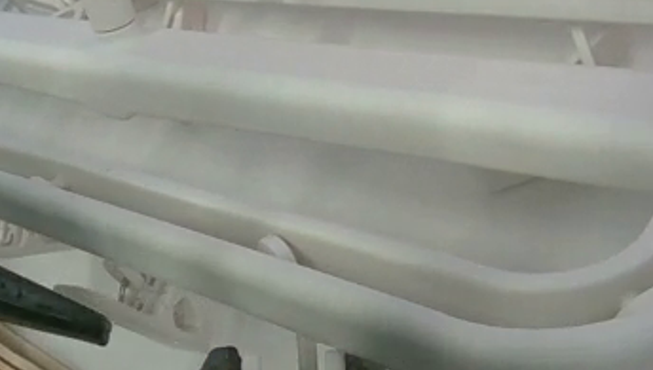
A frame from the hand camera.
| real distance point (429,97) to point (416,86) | 0.6cm |
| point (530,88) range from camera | 16.3cm |
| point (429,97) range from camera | 17.1cm |
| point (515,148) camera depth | 16.1cm |
